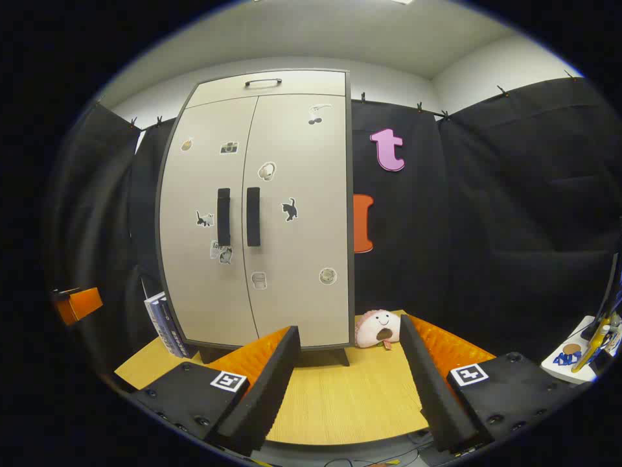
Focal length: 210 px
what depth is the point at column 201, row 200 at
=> 48.6 centimetres
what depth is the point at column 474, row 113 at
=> 63.1 centimetres
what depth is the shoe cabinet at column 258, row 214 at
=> 46.6 centimetres
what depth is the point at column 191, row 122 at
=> 46.5 centimetres
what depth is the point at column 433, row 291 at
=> 93.8 centimetres
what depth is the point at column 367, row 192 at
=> 102.1 centimetres
